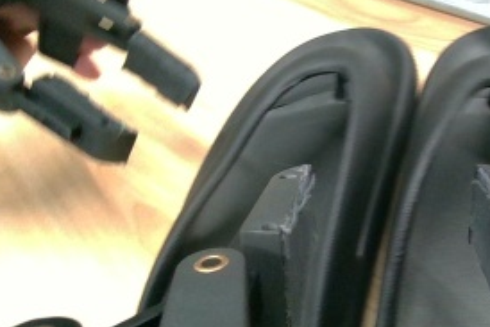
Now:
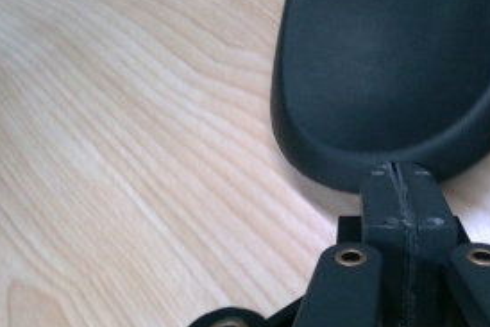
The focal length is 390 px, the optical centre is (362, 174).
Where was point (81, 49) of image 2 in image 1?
hidden
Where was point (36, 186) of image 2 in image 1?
[144, 156]
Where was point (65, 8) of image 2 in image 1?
hidden
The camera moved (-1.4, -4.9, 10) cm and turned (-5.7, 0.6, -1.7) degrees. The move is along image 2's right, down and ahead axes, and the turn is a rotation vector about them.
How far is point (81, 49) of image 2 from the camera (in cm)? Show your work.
Match in image 1: hidden, so can't triangulate
Estimated depth ≈ 20.4 cm
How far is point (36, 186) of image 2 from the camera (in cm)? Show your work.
Match in image 1: (144, 156)
Lens distortion: small
Without the rotation = (144, 156) rotated by (5.7, -0.6, 1.7) degrees = (138, 110)
Shift in x = 138 - 36 = 102 px
Pixels from centre = 138 - 362 = -224 px
Depth = (focal length * move right - pixels from centre * move ahead) / shift = (390 * (-1.4) - (-224) * 10) / 102 = (-546 - (-2240)) / 102 = 1694 / 102 = 16.6 cm
